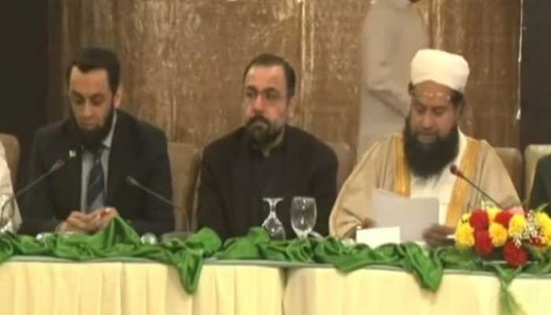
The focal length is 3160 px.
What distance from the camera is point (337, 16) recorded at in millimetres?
18079

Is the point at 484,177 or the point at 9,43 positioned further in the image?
the point at 9,43

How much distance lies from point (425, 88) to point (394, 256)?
137 inches

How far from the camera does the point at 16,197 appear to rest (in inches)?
483

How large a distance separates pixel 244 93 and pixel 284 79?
0.72 ft

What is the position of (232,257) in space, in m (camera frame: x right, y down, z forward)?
(-0.13, 0.29, 9.27)

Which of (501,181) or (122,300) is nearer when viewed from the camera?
(122,300)

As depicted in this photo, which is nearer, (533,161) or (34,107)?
(533,161)

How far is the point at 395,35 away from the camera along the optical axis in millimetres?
15115

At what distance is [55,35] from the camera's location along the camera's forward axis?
58.6ft

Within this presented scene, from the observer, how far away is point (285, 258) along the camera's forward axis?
9.25m

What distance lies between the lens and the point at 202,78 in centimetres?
1828

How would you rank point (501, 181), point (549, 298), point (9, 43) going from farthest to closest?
point (9, 43)
point (501, 181)
point (549, 298)

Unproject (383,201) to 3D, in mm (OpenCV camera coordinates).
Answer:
(379, 156, 11058)

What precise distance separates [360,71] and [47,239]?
329 inches

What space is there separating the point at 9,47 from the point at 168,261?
7.57 metres

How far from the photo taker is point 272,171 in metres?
12.7

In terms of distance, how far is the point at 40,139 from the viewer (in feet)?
41.5

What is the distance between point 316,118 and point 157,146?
5511 millimetres

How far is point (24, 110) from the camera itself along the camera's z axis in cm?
1688

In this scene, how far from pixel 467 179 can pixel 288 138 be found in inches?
75.9

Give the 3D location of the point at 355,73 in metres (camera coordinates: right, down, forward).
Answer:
(0.46, -0.48, 18.09)

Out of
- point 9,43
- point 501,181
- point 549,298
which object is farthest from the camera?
point 9,43
